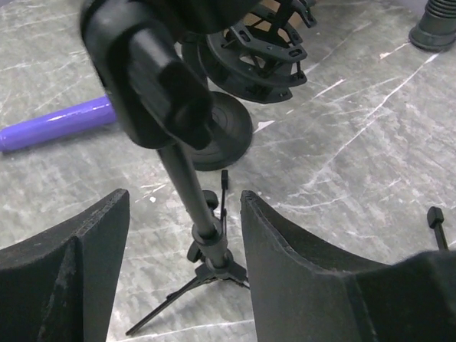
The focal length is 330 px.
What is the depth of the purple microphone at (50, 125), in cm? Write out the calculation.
Real size ≈ 3.1 cm
Edges: (47, 115), (54, 138)
Apparent size = √((54 − 47)² + (138 − 115)²) = 24 px
Depth = focal length × real size / apparent size = 330 × 3.1 / 24 = 42.6 cm
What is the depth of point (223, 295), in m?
0.326
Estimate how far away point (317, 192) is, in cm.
36.4
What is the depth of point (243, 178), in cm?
38.4
